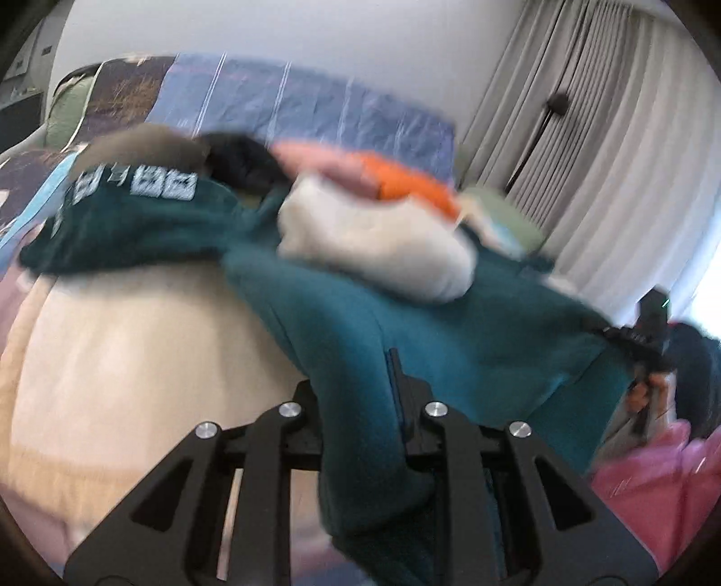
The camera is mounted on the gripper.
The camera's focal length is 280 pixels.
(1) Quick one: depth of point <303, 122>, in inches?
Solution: around 39.9 in
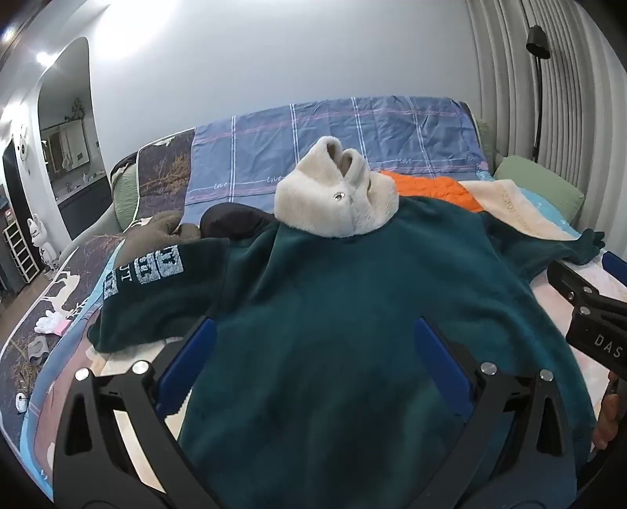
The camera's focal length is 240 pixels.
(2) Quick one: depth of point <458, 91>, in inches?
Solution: around 42.1 in
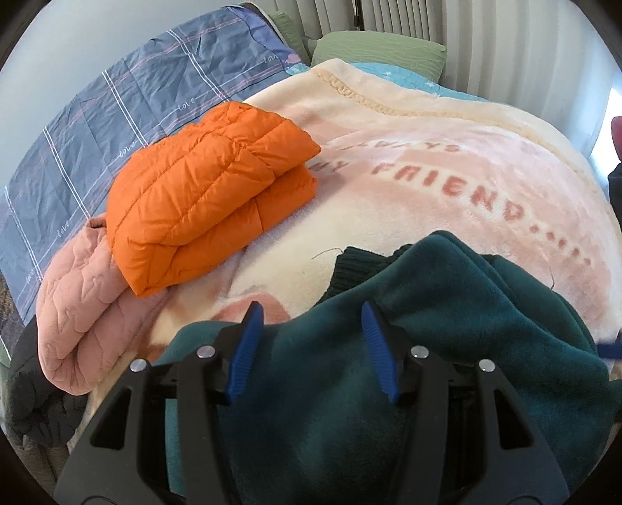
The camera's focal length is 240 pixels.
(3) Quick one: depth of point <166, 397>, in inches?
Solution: around 2.4 in
